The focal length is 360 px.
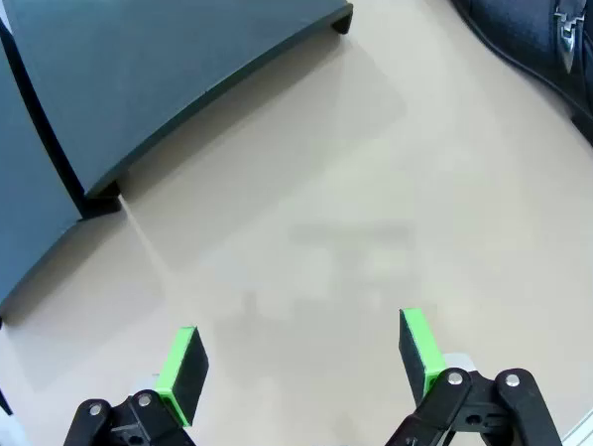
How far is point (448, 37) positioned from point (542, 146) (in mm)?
114

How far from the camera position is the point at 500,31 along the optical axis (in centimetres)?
21.6

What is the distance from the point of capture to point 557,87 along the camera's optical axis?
0.660 feet

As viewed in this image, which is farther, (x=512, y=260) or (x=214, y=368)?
(x=214, y=368)

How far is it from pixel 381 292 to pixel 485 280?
7.6 centimetres

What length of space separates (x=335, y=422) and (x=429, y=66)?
27.5 cm

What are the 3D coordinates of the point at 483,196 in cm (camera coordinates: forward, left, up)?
(23.2, -13.3, 1.9)

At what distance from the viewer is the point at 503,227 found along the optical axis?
22.8 cm

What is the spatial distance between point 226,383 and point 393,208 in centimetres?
17.6

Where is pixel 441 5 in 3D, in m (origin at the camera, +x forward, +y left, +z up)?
(0.250, -0.123, 0.185)

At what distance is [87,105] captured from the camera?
20.4 centimetres

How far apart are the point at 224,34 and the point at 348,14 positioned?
0.264 ft

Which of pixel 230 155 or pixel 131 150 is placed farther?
pixel 230 155

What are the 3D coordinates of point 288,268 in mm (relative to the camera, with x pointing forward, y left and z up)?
(248, 6, -32)

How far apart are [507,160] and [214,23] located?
0.224 m

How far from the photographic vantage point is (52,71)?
0.658 feet

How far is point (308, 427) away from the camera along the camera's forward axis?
0.768 feet

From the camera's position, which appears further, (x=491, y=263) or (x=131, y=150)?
(x=491, y=263)

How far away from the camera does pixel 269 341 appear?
0.245 m

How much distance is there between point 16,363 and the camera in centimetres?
28.0

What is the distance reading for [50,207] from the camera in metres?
0.208
